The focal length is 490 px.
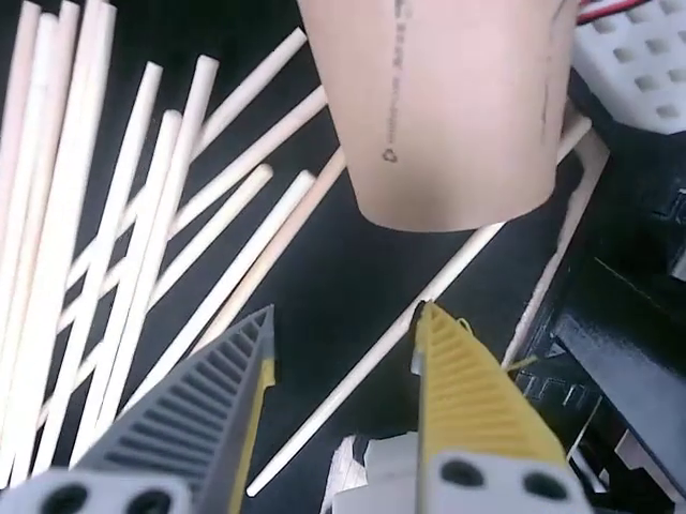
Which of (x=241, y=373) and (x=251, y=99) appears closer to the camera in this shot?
(x=241, y=373)

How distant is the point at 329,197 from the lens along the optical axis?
170 millimetres

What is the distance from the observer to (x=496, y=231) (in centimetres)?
17.3

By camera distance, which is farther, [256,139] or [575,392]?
[575,392]

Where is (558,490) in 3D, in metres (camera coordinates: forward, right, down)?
(0.074, 0.034, 0.036)

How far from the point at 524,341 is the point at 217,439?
137 millimetres

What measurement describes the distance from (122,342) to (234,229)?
66mm

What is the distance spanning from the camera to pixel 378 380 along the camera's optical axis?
0.20 metres

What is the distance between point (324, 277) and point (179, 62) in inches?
3.46

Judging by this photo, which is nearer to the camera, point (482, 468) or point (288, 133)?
point (482, 468)

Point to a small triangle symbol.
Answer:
[389, 153]

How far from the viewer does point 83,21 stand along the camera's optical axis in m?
0.15

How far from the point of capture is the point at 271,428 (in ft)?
0.68

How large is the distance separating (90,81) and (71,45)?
0.040 ft

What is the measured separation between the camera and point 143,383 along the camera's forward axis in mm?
202

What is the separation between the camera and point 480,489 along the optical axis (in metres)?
0.07

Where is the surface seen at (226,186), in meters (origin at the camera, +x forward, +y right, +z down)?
(0.171, -0.037, -0.022)

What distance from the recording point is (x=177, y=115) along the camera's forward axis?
0.16 m
